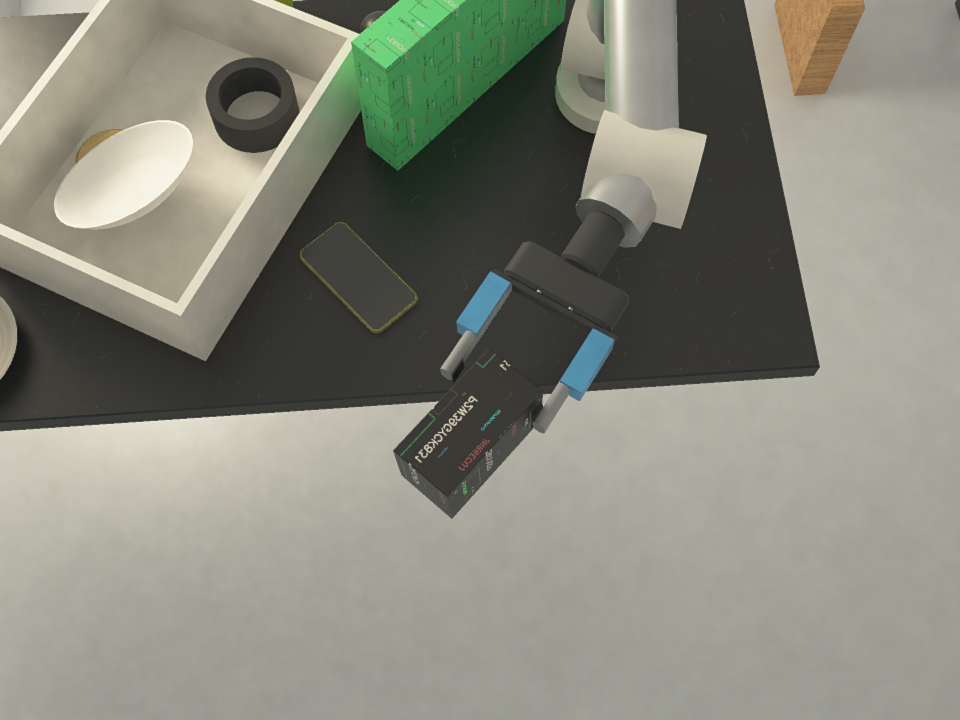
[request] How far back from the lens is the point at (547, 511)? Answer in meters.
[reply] approx. 2.10 metres
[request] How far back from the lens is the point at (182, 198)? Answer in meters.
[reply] approx. 1.38 metres
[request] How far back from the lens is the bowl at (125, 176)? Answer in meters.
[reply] approx. 1.35 metres
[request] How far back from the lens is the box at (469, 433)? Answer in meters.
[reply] approx. 1.00 metres
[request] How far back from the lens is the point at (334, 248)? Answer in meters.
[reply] approx. 1.35 metres
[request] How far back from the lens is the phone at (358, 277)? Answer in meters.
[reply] approx. 1.34 metres
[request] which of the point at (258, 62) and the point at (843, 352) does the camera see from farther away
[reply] the point at (843, 352)
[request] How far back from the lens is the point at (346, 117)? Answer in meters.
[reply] approx. 1.40 metres
